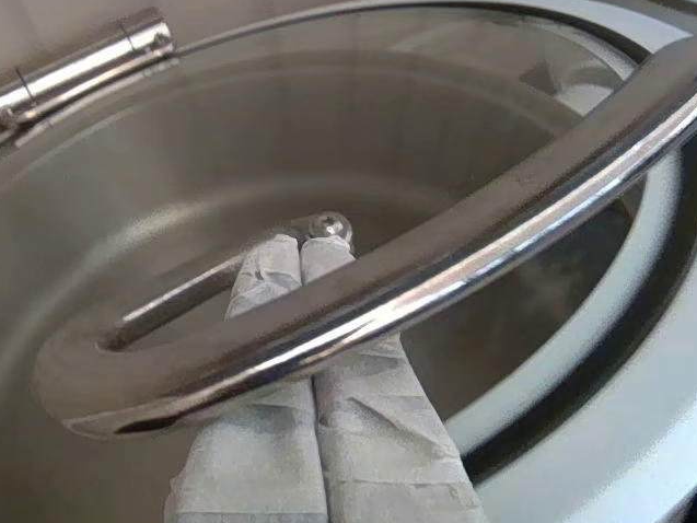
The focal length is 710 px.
Out of the spot at (268, 0) and the spot at (108, 81), which one is the farther away? The spot at (268, 0).
Does the spot at (176, 8) lie farther from the camera than the spot at (41, 241)? Yes.
What's the distance to the spot at (223, 11) from the camera position? (in meters) A rough figure will do. Approx. 0.47 meters.
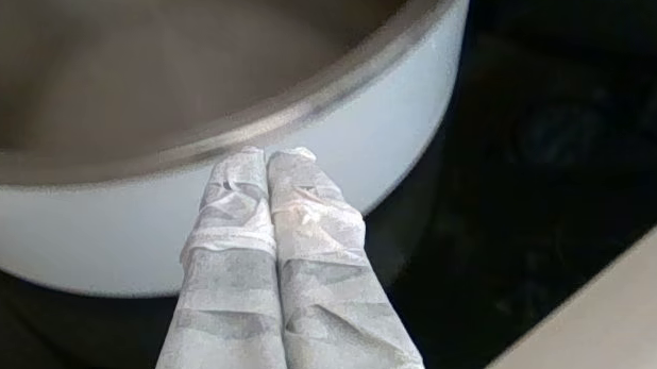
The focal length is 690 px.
Does the spot at (611, 254) lie farther from the camera than the spot at (624, 27)? No.
What's the distance to the spot at (499, 124) from the camera position? (in meters) A rough figure will do. Approx. 0.38 meters.
